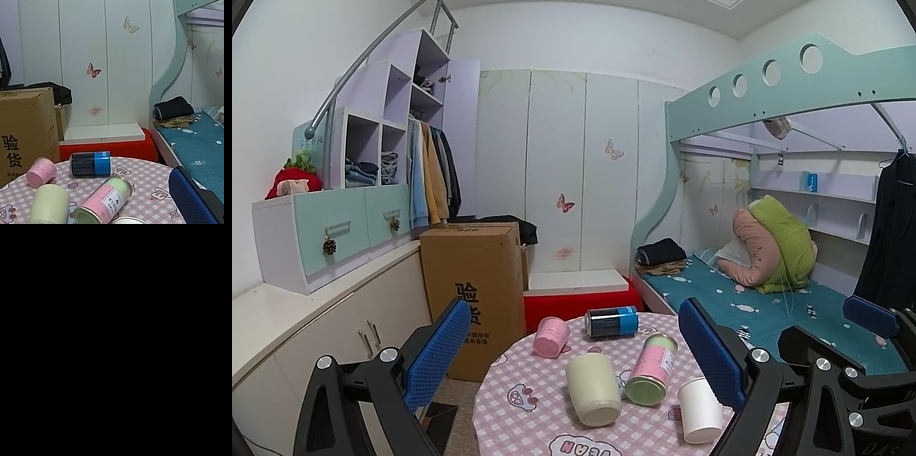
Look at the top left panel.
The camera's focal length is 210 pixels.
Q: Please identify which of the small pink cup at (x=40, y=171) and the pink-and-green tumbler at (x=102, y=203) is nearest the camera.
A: the pink-and-green tumbler
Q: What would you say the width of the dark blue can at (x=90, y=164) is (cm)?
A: 7.0 centimetres
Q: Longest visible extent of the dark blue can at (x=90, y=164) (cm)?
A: 11.2 centimetres
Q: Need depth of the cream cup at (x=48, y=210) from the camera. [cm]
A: 35.9 centimetres
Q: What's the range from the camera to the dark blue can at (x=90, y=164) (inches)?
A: 22.0 inches
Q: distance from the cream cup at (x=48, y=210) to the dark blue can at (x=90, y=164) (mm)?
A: 221 millimetres
